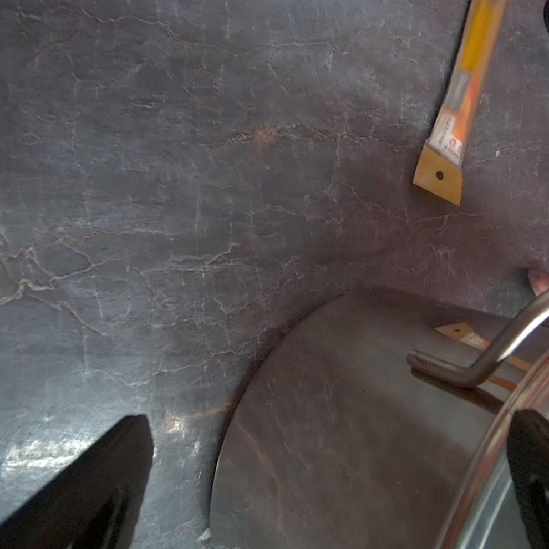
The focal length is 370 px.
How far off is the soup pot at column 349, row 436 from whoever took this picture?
0.178 m.
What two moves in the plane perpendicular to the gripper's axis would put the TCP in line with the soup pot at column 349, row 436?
Right by 0.009 m, then down by 0.078 m.
